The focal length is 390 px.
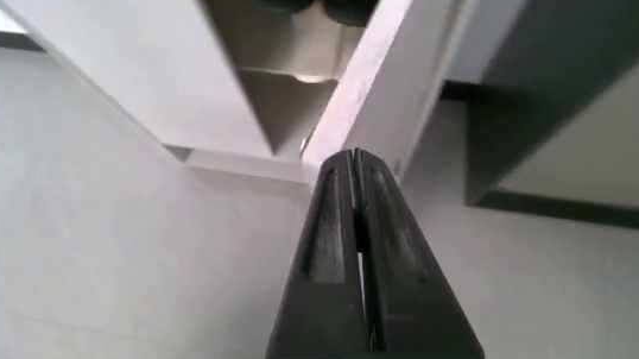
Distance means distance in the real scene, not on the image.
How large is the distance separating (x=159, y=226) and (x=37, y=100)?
52.5 centimetres

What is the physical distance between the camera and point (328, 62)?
63.7cm

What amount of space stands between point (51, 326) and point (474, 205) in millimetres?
1025

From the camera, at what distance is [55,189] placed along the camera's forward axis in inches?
39.34

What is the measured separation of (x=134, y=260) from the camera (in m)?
0.924

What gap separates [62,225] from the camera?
96.6 centimetres

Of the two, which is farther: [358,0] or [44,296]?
[44,296]

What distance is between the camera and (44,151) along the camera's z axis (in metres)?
1.037

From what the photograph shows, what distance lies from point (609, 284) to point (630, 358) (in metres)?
0.145

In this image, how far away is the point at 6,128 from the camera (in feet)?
3.506

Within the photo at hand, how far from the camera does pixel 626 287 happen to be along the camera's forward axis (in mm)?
808

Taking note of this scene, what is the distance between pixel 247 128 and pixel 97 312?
1.886 ft

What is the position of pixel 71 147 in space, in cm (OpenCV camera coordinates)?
(-65.7, -8.3, 103.2)

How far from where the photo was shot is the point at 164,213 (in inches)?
37.38

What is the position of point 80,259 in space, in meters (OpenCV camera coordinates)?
(-0.578, 0.193, 0.936)

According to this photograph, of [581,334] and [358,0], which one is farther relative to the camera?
[581,334]
